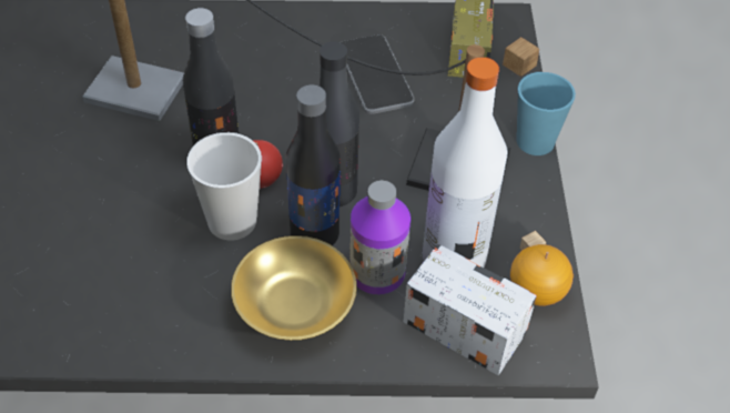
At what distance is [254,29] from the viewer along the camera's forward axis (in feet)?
4.682

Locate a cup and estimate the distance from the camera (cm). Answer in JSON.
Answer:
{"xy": [226, 168], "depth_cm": 117.2}

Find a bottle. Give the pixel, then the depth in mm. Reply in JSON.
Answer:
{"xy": [208, 81], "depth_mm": 1132}

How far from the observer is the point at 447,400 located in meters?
1.729

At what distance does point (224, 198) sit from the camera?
1.103 m

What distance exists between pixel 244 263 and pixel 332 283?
103 millimetres

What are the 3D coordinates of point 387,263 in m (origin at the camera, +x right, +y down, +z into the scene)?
(0.025, 0.064, 1.091)

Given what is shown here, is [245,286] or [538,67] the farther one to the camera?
[538,67]

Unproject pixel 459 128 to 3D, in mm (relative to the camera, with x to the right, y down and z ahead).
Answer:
(96, -79, 990)

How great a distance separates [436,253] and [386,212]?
0.256 ft

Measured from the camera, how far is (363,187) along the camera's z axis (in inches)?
48.77

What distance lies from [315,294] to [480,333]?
0.669ft

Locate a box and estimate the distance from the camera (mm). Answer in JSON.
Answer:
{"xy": [468, 309], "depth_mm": 1035}

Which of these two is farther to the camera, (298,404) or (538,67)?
(298,404)

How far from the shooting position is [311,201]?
1.099m

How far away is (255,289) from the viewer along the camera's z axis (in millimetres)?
1124

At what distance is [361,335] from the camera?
3.607 feet

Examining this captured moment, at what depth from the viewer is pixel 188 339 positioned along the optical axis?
3.579 feet

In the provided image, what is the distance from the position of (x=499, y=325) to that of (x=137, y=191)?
19.43 inches
